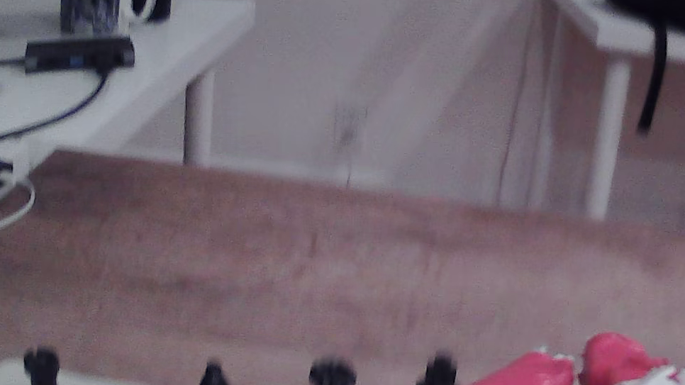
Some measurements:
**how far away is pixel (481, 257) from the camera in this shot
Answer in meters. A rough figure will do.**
0.51m

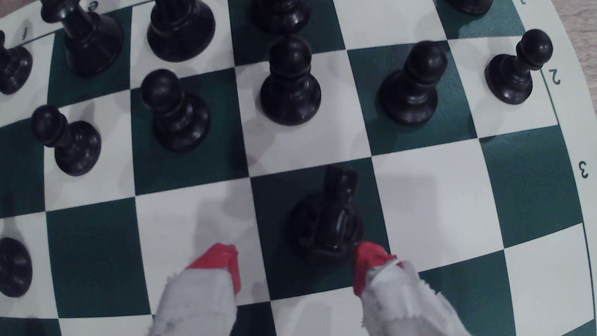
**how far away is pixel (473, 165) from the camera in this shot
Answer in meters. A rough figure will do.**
0.14m

